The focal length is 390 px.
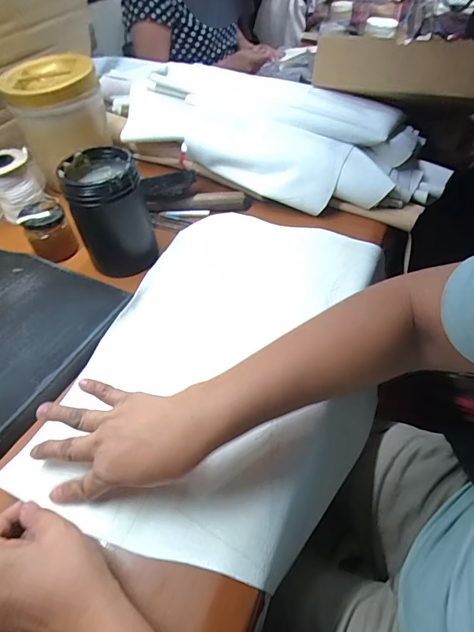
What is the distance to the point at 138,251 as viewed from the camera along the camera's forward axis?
531 mm

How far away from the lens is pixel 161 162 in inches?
27.55

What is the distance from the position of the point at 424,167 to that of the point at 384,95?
0.140 metres

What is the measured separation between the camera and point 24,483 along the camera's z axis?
0.345 meters

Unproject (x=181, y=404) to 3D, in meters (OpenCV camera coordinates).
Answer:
(-0.044, 0.070, 0.310)

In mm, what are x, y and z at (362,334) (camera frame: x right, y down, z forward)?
(101, 15, 315)

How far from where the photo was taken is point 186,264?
51.9cm

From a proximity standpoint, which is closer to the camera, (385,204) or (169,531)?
(169,531)

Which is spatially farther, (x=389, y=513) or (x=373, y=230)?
(x=373, y=230)

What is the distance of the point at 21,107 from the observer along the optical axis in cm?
55.9

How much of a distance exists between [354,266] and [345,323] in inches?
8.80

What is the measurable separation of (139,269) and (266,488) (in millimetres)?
335

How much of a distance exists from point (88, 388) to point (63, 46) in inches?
27.42

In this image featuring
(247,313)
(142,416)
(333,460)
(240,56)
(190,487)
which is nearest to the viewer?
(142,416)

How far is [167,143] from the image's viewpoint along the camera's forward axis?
0.649 meters

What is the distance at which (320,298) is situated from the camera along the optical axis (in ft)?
1.649

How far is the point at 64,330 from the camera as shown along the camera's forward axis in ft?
1.471

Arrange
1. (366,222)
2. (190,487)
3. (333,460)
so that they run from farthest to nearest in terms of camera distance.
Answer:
1. (366,222)
2. (333,460)
3. (190,487)

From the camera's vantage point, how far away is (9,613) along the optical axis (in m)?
0.259

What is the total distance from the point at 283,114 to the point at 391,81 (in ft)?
0.583

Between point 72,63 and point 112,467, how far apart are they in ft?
1.973

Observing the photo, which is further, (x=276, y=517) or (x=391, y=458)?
(x=391, y=458)

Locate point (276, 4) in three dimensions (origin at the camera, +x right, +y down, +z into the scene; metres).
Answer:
(0.123, -0.961, 1.210)
